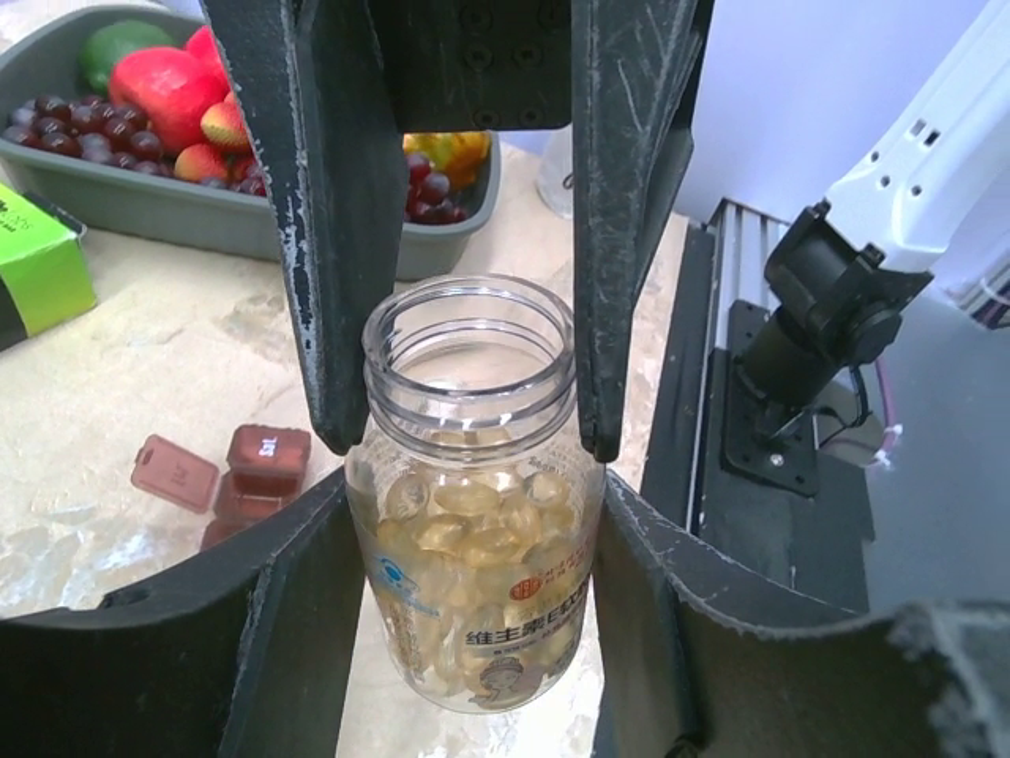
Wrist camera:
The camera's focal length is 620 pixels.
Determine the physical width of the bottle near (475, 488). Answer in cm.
My estimate is 4.7 centimeters.
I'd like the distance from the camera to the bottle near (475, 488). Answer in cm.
Estimated at 10.0 centimeters.
